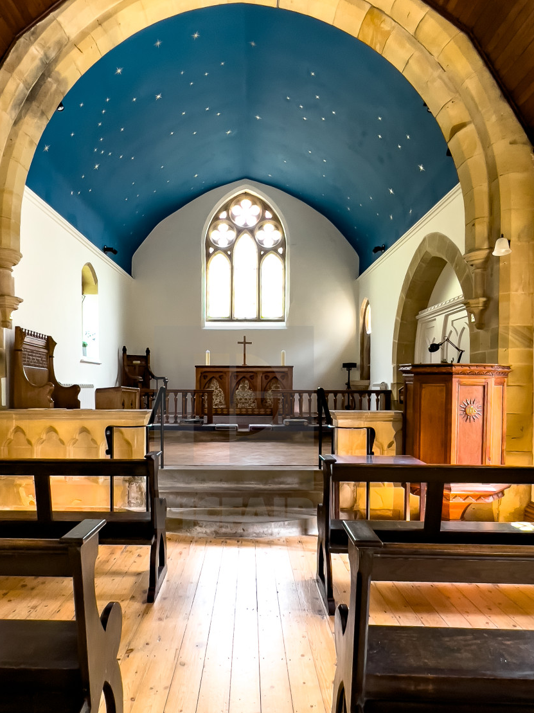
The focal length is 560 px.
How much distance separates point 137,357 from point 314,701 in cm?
924

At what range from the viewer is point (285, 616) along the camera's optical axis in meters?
2.65

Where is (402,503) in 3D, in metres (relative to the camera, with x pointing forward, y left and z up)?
(4.52, -1.09, -1.19)

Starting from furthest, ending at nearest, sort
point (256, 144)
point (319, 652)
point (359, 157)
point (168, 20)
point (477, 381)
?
point (256, 144) → point (359, 157) → point (168, 20) → point (477, 381) → point (319, 652)

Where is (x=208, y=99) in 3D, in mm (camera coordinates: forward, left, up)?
(7919, 816, 3502)

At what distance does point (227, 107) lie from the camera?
8.36m

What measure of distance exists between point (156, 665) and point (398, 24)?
5.26m

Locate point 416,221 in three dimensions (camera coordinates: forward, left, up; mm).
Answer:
(7771, -1980, 1787)

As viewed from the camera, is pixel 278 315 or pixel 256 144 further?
pixel 278 315

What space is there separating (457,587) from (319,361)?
338 inches

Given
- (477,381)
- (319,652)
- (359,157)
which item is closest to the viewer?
(319,652)

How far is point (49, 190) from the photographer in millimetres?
6607

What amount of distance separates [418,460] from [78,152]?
539 cm

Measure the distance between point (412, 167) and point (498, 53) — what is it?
2.53 m

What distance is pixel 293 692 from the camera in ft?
6.54

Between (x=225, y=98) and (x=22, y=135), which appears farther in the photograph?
(x=225, y=98)

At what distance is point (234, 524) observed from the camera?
4102 mm

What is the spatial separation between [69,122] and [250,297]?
20.1ft

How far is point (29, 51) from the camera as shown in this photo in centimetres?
480

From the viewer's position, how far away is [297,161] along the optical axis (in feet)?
32.1

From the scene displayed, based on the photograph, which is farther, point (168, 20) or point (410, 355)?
point (410, 355)

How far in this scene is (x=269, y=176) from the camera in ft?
36.8

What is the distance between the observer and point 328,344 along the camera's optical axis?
38.2 ft
